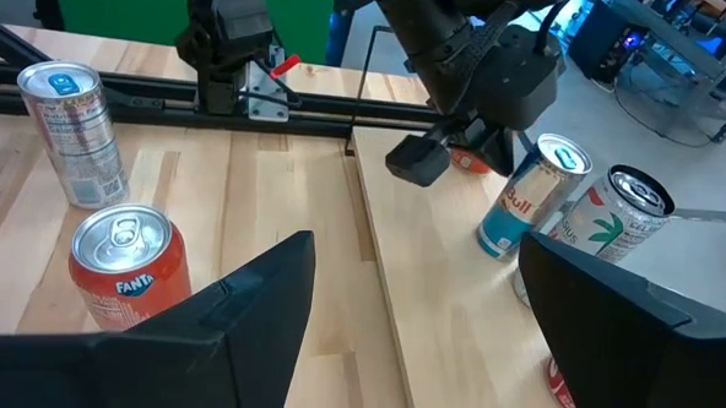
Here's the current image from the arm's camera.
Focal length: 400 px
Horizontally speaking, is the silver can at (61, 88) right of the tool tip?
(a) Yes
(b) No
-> b
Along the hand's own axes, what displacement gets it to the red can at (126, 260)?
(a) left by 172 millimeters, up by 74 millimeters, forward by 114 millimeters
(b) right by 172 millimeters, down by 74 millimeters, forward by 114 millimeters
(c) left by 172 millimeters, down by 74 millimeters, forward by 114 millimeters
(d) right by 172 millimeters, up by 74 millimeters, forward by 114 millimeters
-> c
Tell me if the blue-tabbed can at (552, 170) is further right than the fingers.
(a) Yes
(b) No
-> a
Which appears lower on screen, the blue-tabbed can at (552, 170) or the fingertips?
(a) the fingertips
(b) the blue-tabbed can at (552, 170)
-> a
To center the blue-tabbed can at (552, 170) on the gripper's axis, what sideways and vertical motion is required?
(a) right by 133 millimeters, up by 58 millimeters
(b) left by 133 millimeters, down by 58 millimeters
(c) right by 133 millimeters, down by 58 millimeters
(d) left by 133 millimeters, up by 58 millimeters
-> c
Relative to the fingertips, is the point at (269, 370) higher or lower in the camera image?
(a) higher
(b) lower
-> b
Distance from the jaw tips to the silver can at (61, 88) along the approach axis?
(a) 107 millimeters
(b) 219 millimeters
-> b
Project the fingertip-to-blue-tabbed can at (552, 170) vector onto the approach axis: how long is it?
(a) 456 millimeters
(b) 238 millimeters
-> b
